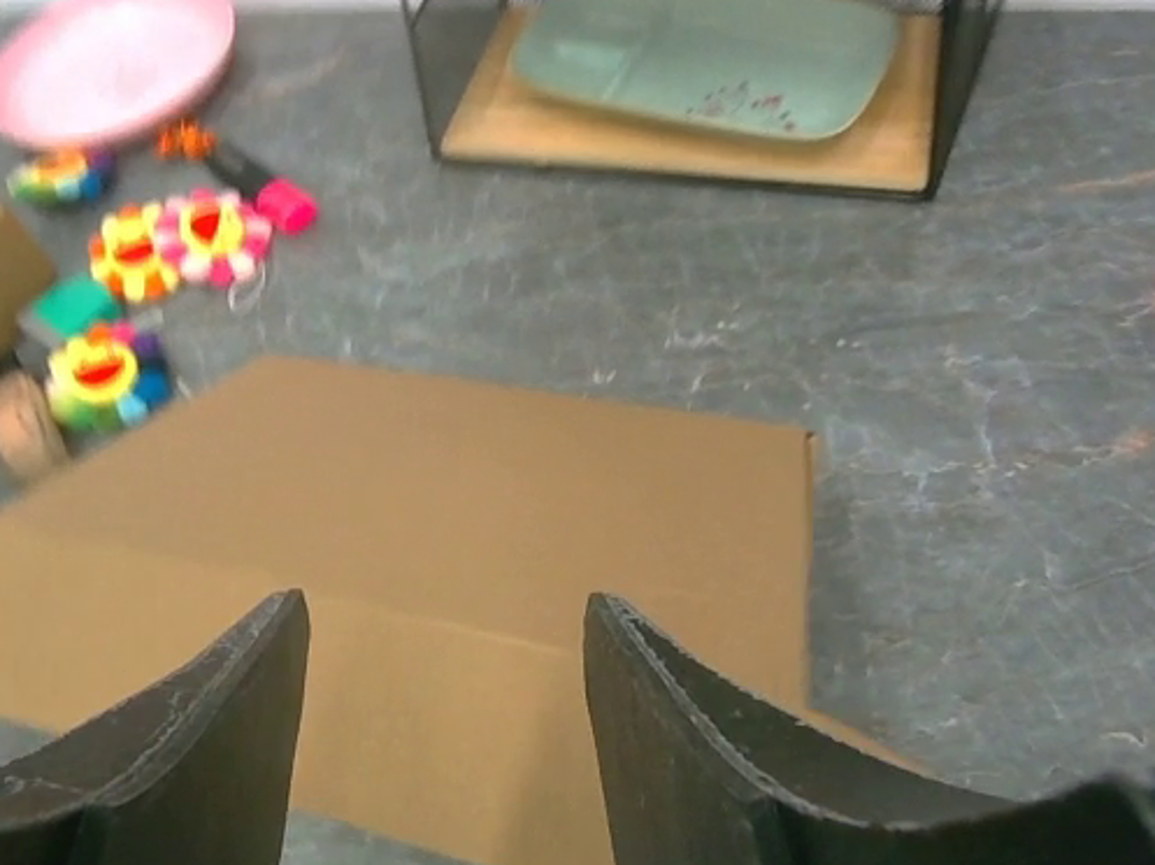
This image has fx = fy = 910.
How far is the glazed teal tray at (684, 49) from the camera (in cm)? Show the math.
Real size ≈ 21.9 cm
Opposite edges: (534, 23), (882, 81)
Apparent size = √((882 - 534)² + (81 - 23)²) = 353 px
Depth = focal length × real size / apparent size = 910 × 21.9 / 353 = 56.5 cm
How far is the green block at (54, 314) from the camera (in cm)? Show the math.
Real size ≈ 5.3 cm
Opposite edges: (25, 328), (108, 291)
Apparent size = √((108 - 25)² + (328 - 291)²) = 91 px
Depth = focal length × real size / apparent size = 910 × 5.3 / 91 = 53.0 cm
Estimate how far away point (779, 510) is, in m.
0.321
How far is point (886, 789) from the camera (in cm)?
7.1
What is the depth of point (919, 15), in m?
0.567
